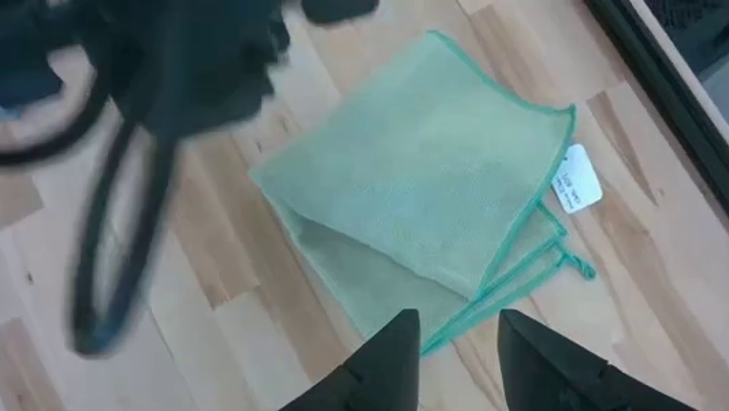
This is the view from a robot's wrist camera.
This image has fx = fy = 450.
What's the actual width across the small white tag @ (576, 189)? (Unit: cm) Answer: Somewhere near 3.6 cm.
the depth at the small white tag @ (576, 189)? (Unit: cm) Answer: About 36.2 cm from the camera.
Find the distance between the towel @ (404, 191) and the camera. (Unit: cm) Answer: Its depth is about 36.0 cm.
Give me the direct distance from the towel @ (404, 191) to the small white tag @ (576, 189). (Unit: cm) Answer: Estimated: 14.1 cm.
